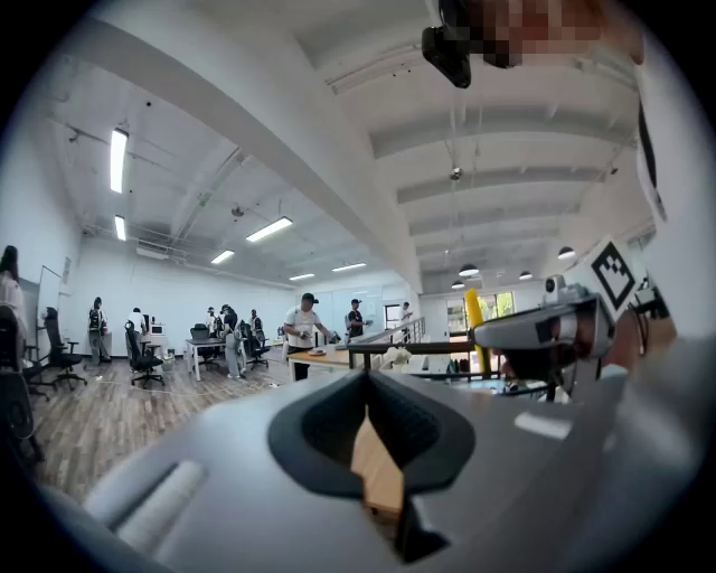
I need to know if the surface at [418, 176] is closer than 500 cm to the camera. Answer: yes
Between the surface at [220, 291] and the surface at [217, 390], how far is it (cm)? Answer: 359.8
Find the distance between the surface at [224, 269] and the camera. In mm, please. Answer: 4619
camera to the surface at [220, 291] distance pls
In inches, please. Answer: 179.5
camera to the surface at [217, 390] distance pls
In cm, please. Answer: 212.0
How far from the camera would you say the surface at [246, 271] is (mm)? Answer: 5309
